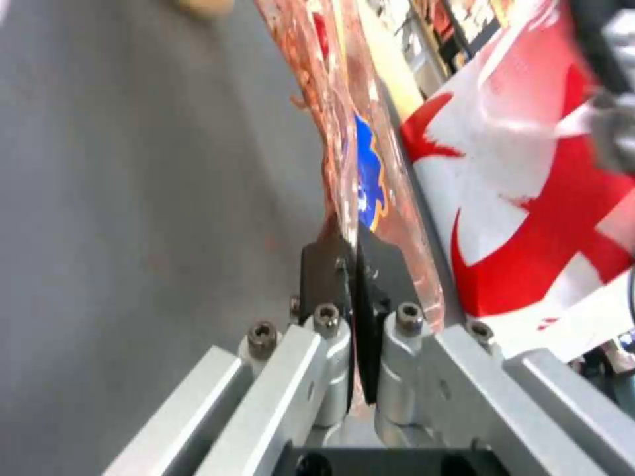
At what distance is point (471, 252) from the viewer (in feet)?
1.19

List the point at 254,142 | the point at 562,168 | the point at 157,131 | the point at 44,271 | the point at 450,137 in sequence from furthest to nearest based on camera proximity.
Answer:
the point at 450,137
the point at 562,168
the point at 254,142
the point at 157,131
the point at 44,271

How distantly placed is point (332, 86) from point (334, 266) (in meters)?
0.06

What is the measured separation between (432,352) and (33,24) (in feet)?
0.64

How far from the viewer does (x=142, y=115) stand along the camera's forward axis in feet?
0.56

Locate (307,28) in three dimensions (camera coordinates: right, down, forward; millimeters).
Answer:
(-4, -66, 136)

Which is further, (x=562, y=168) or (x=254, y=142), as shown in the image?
(x=562, y=168)

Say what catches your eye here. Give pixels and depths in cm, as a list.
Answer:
- takeout bag [529, 198]: 31.3 cm

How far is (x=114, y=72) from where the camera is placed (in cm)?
16.8

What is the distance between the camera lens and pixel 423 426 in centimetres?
9.5

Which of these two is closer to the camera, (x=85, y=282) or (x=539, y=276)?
(x=85, y=282)

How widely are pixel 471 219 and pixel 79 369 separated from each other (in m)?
0.37

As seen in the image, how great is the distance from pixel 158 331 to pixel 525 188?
0.34 metres

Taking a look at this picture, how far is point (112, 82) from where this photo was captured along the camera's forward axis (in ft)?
0.54

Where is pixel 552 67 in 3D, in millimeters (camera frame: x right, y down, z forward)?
(223, -120, 301)

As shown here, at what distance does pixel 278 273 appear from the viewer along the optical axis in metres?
0.20

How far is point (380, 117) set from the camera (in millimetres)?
166

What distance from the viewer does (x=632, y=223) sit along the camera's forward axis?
0.845 ft
